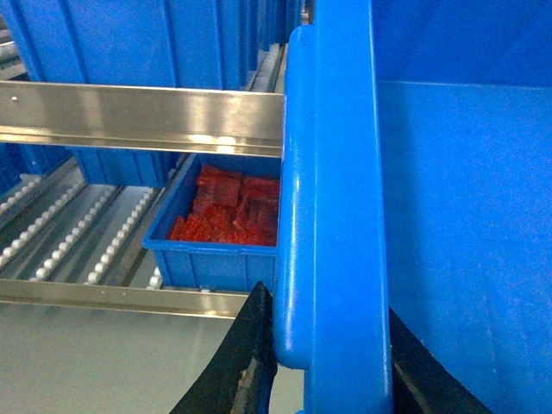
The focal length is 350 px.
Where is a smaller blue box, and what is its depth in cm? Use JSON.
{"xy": [114, 167], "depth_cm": 117.0}
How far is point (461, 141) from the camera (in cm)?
26.5
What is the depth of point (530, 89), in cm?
28.4
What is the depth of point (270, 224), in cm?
103.5
